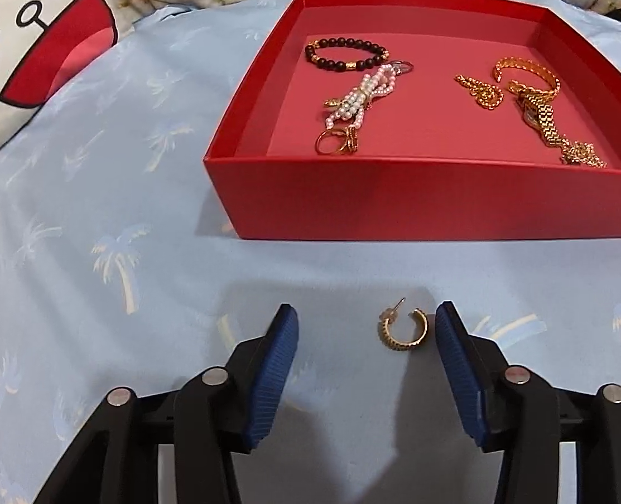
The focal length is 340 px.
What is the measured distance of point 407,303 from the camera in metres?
0.13

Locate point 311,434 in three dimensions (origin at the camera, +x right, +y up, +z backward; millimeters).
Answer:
(-2, -63, -107)

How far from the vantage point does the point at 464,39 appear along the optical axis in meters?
0.25

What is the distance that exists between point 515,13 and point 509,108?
0.448ft

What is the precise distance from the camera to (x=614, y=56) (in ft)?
0.68

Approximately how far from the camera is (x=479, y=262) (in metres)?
0.13

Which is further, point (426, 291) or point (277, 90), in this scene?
point (277, 90)

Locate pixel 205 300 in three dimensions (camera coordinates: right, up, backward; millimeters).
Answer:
(-45, -21, -141)

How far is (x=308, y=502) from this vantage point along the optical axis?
0.09 meters

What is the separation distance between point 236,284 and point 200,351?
0.03 meters

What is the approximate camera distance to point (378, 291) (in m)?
0.13

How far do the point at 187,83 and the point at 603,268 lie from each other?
0.31 meters

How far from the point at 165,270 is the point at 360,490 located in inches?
4.83

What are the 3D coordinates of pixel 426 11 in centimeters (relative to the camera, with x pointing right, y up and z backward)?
(9.7, 21.6, -24.0)

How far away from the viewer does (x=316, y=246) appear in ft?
0.49

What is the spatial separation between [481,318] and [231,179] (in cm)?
11.0

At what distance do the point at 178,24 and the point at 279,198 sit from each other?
34.7 cm

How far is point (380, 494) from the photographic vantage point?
91 mm

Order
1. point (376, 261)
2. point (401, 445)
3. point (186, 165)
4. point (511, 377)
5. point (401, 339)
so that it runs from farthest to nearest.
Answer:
point (186, 165) → point (376, 261) → point (401, 339) → point (401, 445) → point (511, 377)

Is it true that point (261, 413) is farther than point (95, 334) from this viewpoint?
No

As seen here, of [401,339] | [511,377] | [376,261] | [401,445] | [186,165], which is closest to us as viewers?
[511,377]

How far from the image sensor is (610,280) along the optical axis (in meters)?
0.12

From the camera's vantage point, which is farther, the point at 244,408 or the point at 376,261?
the point at 376,261
